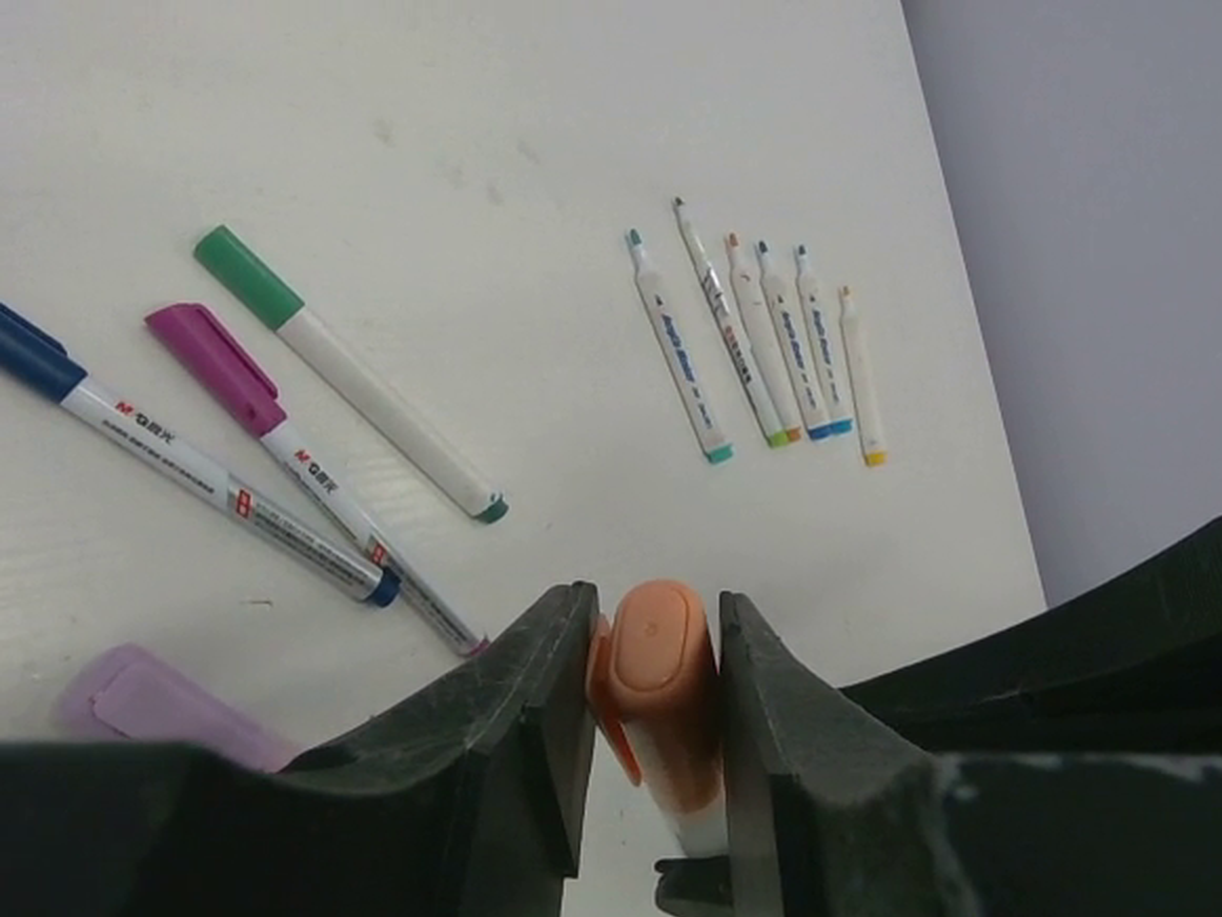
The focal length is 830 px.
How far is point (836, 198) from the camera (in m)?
0.523
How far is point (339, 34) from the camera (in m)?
0.281
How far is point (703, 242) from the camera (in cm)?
41.2
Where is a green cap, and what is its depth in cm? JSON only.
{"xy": [221, 253], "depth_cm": 23.4}
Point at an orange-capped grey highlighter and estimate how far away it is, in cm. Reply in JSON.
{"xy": [653, 682], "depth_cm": 11.8}
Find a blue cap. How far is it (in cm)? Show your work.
Location: (34, 358)
Opposite edges: (17, 378), (47, 334)
Apparent size = √((47 - 17)² + (378 - 334)²) = 53 px
Physical size ≈ 1.2 cm
Distance from the camera = focal length × physical size / apparent size = 830 × 1.2 / 53 = 18.8 cm
